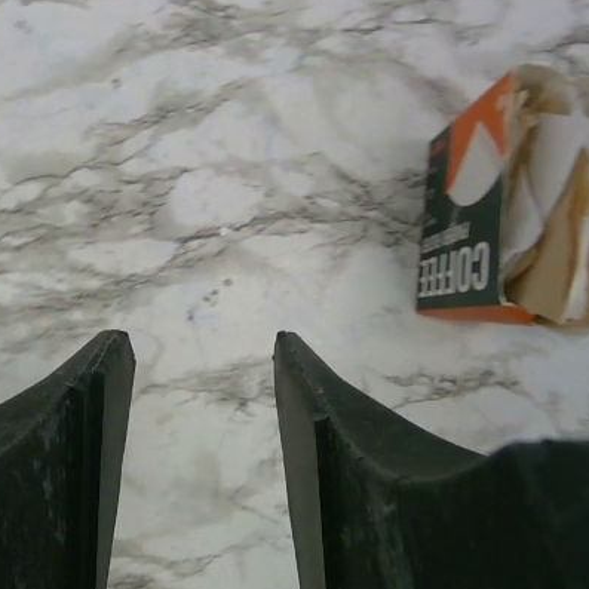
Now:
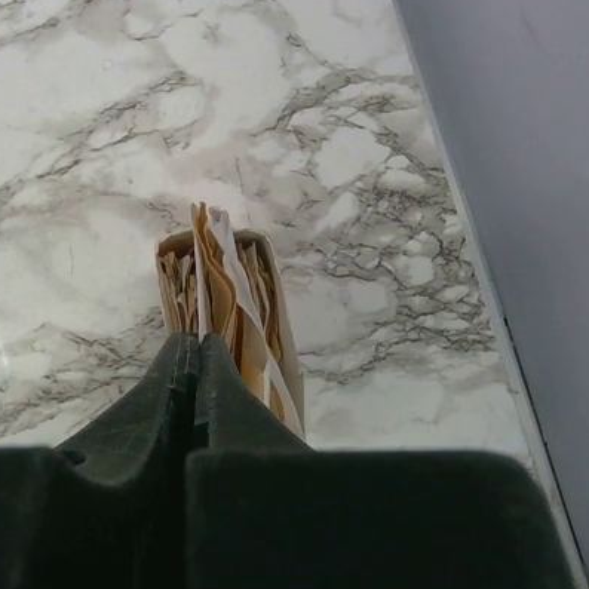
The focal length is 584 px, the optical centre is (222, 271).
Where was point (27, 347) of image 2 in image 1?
[297, 167]
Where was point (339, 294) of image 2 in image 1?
hidden
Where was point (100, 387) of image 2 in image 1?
[348, 221]
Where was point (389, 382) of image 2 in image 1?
out of view
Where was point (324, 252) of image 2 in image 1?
hidden
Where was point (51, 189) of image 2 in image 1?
[352, 43]
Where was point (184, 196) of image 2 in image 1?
[461, 84]
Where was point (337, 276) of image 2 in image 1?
hidden
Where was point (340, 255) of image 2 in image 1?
hidden
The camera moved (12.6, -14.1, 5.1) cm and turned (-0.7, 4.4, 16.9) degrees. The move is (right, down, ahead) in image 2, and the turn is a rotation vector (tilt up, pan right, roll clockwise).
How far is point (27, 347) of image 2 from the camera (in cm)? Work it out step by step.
Match in image 1: (297, 167)
Lens distortion: small
Corrected for the turn = (297, 167) rotated by (0.7, -4.4, -16.9) degrees = (218, 150)
Parallax in y = 150 - 347 = -197 px
Pixels from centre = 150 - 271 = -121 px
Depth = (focal length * move down - pixels from centre * move ahead) / parallax = (584 * (-14.1) - (-121) * 5.1) / (-197) = (-8234.4 - (-617.1)) / (-197) = -7617.3 / (-197) = 38.7 cm
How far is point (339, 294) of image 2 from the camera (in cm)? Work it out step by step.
Match in image 1: hidden, so can't triangulate
Depth ~ 41.5 cm
